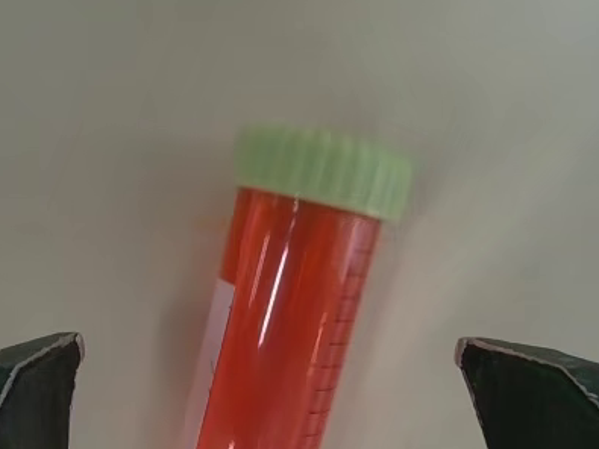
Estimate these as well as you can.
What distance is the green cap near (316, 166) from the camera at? 11.0 centimetres from the camera.
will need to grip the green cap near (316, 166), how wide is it Around 1.3 centimetres, I'd say.
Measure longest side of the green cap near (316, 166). Roughly 3.5 centimetres.
